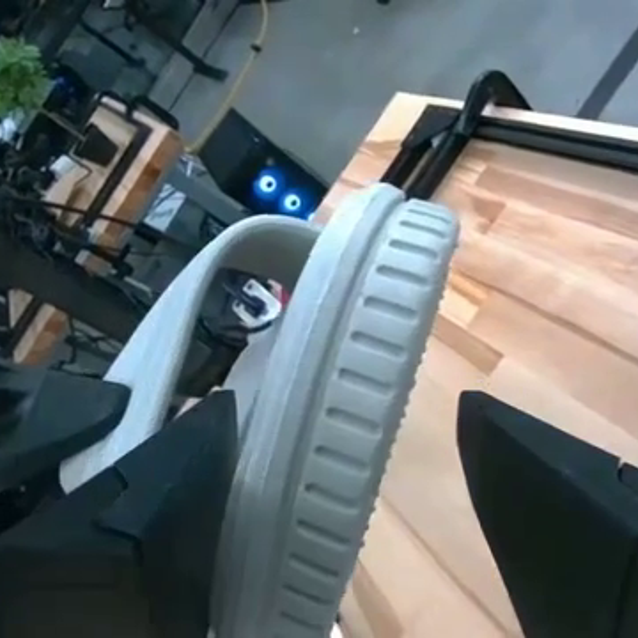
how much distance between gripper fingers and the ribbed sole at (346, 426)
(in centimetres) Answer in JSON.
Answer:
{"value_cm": 1.3}
